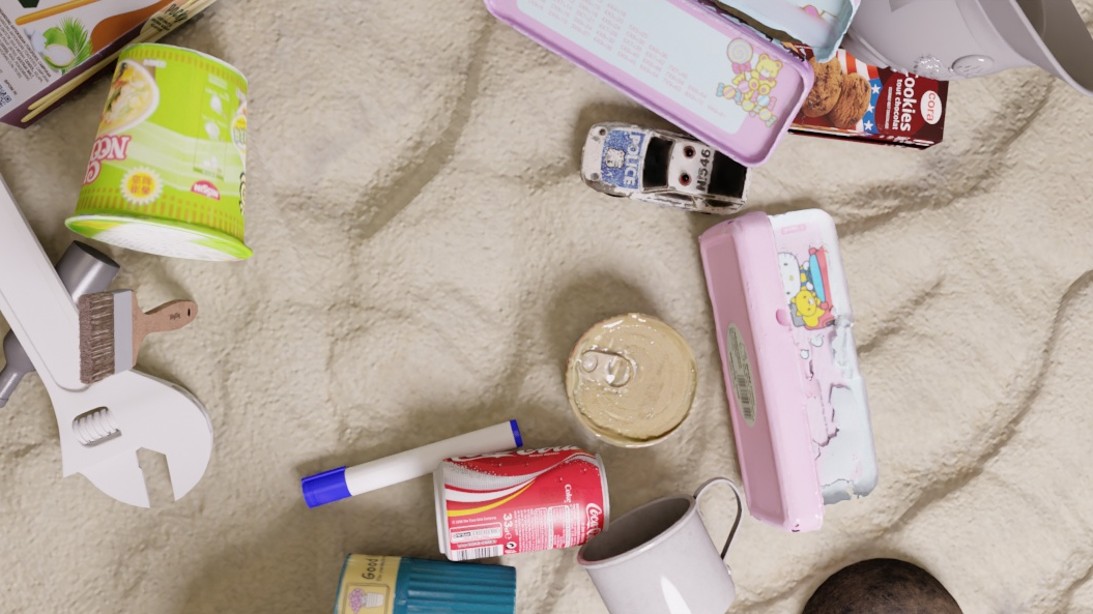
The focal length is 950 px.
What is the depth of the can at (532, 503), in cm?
60.2
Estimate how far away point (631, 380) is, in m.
0.597
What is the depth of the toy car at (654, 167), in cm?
61.5
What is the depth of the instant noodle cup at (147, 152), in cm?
56.1
